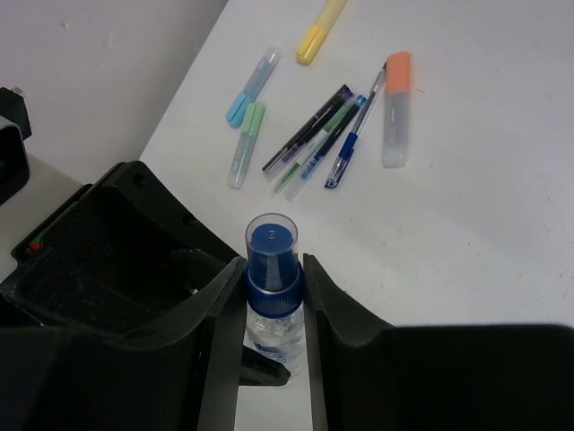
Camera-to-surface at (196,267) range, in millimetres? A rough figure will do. 187 millimeters
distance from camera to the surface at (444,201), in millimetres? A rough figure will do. 318 millimeters
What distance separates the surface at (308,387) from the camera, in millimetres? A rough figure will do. 356 millimeters
